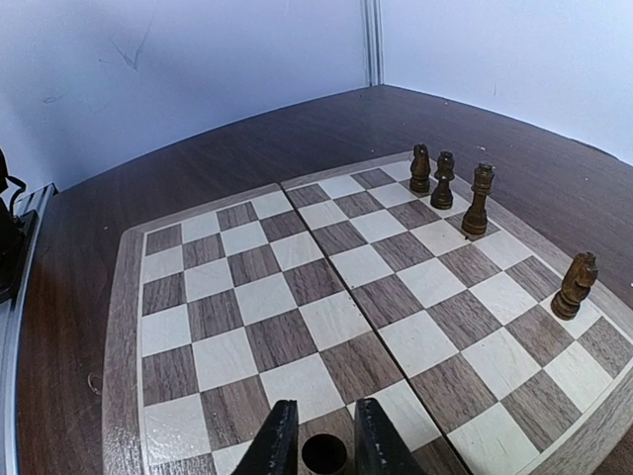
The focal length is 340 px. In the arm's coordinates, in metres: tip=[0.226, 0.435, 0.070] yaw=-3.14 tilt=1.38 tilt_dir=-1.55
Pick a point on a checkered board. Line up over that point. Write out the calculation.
Checkered board: pixel (374, 301)
Spot straight below the gripper: (336, 449)
Offset right in the picture ≈ 0.023 m
Offset up in the picture ≈ 0.077 m
Picture right, in the arm's axes = (cos(yaw), sin(yaw)) = (cos(-3.14), sin(-3.14)) = (-1.000, -0.002)
Picture up, in the arm's axes = (-sin(yaw), cos(yaw)) = (0.002, -1.000)
Move = offset right * picture right + offset up * picture up = 0.023 * (-1.000, -0.002) + 0.077 * (0.002, -1.000) = (-0.023, -0.077) m
Target = tip + move = (0.226, 0.435) + (-0.023, -0.077) = (0.203, 0.358) m
Distance to move = sqrt((-0.023)^2 + (-0.077)^2) = 0.080 m
Lined up before moving (within 0.02 m)? 0.080 >= 0.02, so no
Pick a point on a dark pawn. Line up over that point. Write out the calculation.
Dark pawn: pixel (442, 197)
Spot straight below the gripper: (336, 449)
Offset right in the picture ≈ 0.084 m
Offset up in the picture ≈ 0.161 m
Picture right, in the arm's axes = (cos(yaw), sin(yaw)) = (cos(-3.14), sin(-3.14)) = (-1.000, -0.002)
Picture up, in the arm's axes = (-sin(yaw), cos(yaw)) = (0.002, -1.000)
Move = offset right * picture right + offset up * picture up = 0.084 * (-1.000, -0.002) + 0.161 * (0.002, -1.000) = (-0.084, -0.161) m
Target = tip + move = (0.226, 0.435) + (-0.084, -0.161) = (0.142, 0.274) m
Distance to move = sqrt((-0.084)^2 + (-0.161)^2) = 0.182 m
Lined up before moving (within 0.02 m)? 0.182 >= 0.02, so no
